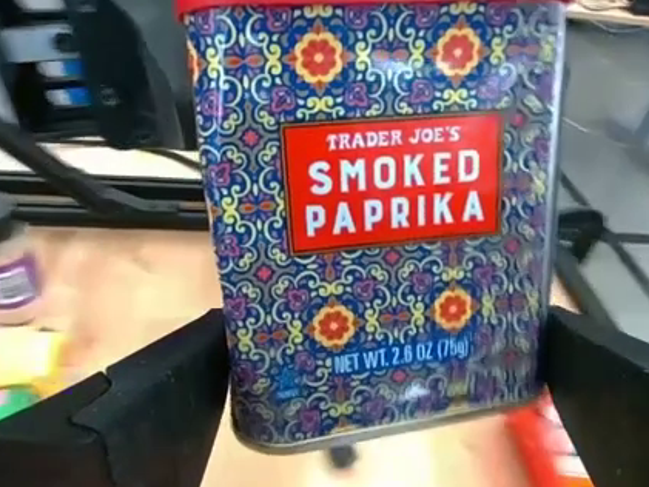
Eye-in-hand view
Between pixel (363, 119) and pixel (279, 99), what's the distance, in inches? Reply in plain English.
=> Just about 0.5 inches.
How much is the distance from pixel (290, 463) to pixel (438, 37), in inches? Reply in plain English.
=> roughly 11.7 inches
If I'm looking through this camera, how far away is pixel (618, 116), in inches? Reply in plain English.
=> It's roughly 92.8 inches from the lens.
